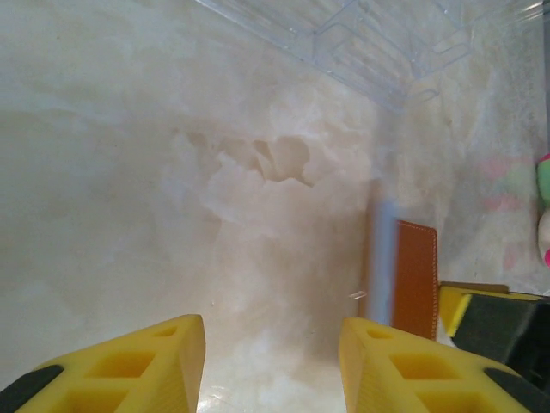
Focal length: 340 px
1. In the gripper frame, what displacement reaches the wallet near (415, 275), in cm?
10.5 right / 7.9 down / 13.1 forward
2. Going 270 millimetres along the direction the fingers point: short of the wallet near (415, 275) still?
no
